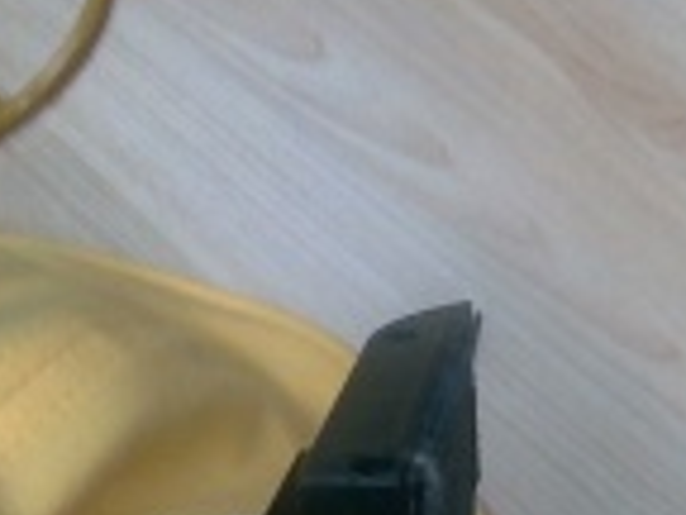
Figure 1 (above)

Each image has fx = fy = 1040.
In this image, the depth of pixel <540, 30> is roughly 32.3 cm.
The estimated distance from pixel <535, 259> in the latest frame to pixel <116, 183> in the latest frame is 11.3 cm.
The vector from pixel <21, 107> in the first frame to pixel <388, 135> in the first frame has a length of 9.7 cm.
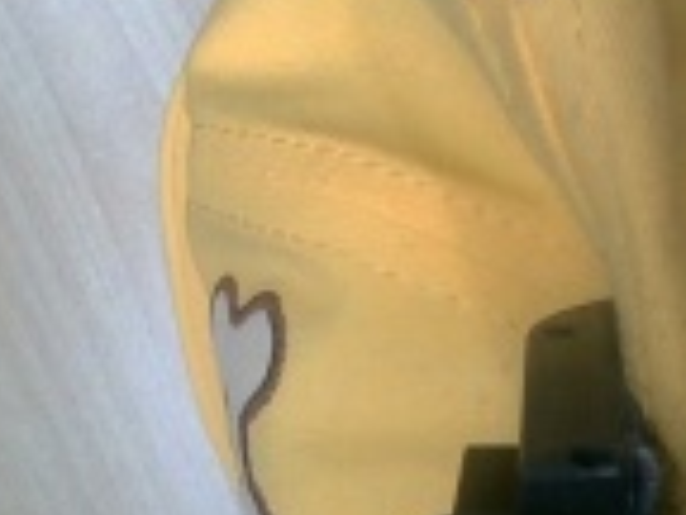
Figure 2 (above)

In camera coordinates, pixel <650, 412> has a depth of 8.7 cm.
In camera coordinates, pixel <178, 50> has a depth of 23.6 cm.
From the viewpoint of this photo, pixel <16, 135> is 24.3 cm away.
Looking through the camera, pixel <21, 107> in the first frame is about 30.0 cm away.
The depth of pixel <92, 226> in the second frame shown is 24.0 cm.
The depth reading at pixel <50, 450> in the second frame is 24.4 cm.
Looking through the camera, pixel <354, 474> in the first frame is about 7.4 cm away.
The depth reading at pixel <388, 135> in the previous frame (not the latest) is 30.2 cm.
